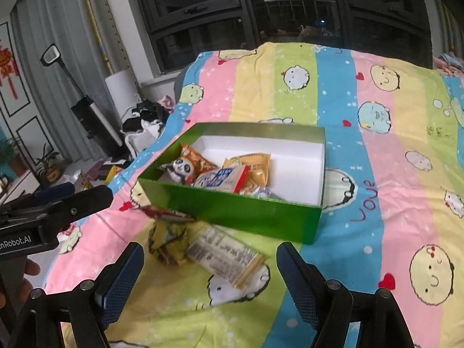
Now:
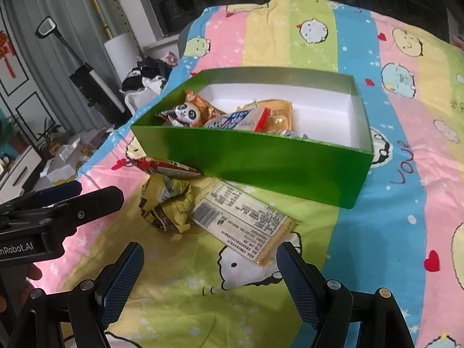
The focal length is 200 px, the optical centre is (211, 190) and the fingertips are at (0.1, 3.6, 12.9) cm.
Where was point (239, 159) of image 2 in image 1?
[224, 210]
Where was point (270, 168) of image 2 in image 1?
[247, 217]
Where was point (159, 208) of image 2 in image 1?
[163, 247]
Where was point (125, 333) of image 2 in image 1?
[136, 340]
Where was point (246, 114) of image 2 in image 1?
[230, 172]
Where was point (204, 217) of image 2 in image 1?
[196, 254]
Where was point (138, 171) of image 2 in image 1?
[143, 214]
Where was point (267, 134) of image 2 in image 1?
[244, 194]
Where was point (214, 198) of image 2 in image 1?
[204, 239]
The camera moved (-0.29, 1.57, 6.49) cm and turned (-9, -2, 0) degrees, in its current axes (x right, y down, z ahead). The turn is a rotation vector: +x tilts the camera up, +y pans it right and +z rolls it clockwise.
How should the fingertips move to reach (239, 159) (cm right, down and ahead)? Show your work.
In image 1: (224, 210)
Lens distortion: small
Corrected for the turn = (224, 210) rotated by (9, 2, 0) degrees = (231, 179)
Parallax in y = 179 - 159 = 20 px
Pixels from centre = 179 - 190 = -11 px
Depth = (focal length · move down - pixels from centre · move ahead) / parallax = (200 · 1.57 - (-11) · 6.49) / 20 = (314 - (-71.39)) / 20 = 385.39 / 20 = 19.3 cm
Right of the camera = (x - centre x) · depth / focal length = (239 - 211) · 19.3 / 200 = 2.7 cm
Down from the camera = (y - centre y) · depth / focal length = (159 - 190) · 19.3 / 200 = -3.0 cm
From the fingertips = (right, down, depth) - fingertips = (2.7, -3.0, 19.3) - (0.1, 3.6, 12.9) = (2.6, -6.6, 6.4) cm
Between the fingers? no
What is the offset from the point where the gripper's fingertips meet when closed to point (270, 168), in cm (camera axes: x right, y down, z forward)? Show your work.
In image 1: (247, 217)
Lens distortion: too large to triangulate
Estimated depth ≈ 17.6 cm
Right of the camera ≈ 5.4 cm
Down from the camera ≈ -2.0 cm
From the fingertips = (right, down, depth) - fingertips = (5.4, -2.0, 17.6) - (0.1, 3.6, 12.9) = (5.3, -5.6, 4.7) cm
Between the fingers? no
